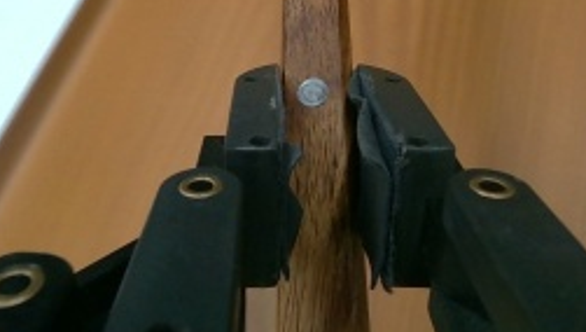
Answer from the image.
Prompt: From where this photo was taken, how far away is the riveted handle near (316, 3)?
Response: ~11.6 centimetres

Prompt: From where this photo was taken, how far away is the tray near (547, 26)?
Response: ~17.9 centimetres

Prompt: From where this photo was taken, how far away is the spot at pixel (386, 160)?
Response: ~8.9 centimetres

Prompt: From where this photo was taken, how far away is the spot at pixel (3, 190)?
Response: ~22.7 centimetres

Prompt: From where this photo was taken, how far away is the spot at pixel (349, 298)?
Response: ~9.1 centimetres

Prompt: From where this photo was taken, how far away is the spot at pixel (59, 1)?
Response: ~28.6 centimetres

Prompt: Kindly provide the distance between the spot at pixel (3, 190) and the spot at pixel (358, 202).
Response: ~19.3 centimetres

